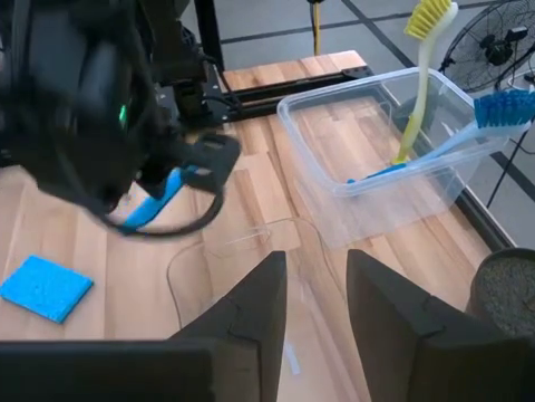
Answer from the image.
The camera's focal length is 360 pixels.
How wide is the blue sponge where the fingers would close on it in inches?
2.5 inches
